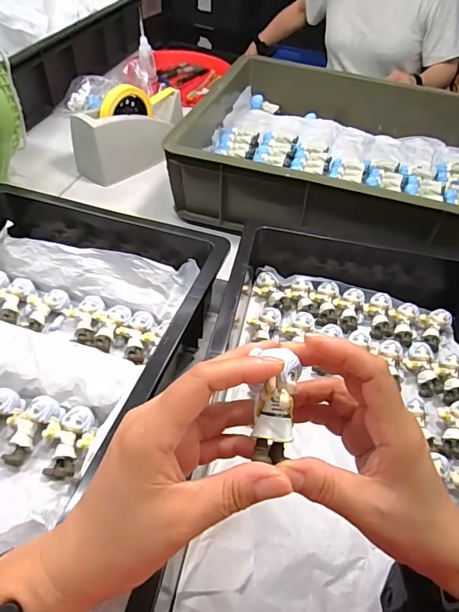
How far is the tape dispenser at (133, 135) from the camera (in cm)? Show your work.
Edge pixels: (70, 116), (182, 116)
True size ≈ 18.3 cm
Size in pixels = 182 - 70 = 112 px
Focal length ≈ 430 px
Depth = focal length * true size / size in pixels = 430 * 18.3 / 112 = 70.3 cm
